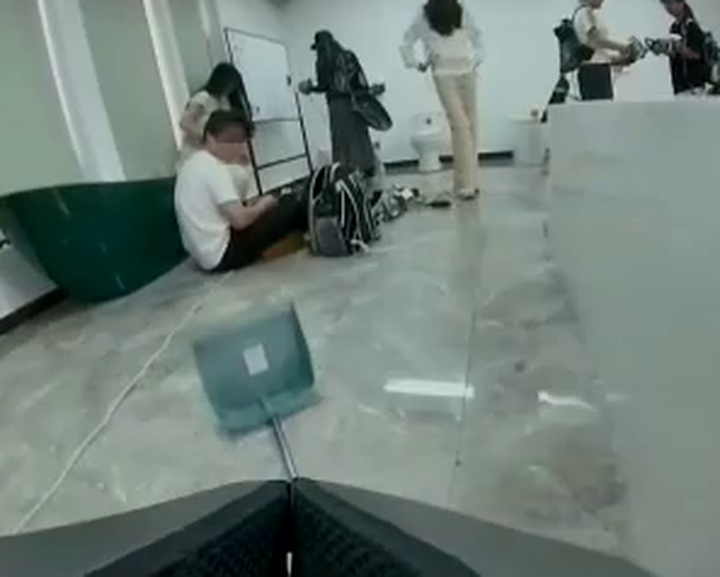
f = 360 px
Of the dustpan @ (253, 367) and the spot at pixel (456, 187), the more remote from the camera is the spot at pixel (456, 187).
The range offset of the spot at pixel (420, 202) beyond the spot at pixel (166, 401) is 1.72 m.
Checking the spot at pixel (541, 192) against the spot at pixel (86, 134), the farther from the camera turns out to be the spot at pixel (541, 192).
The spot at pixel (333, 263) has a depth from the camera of 1.71 m.
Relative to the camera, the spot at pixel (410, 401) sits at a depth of 0.81 m.
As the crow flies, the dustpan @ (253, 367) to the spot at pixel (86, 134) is 2.30 m.
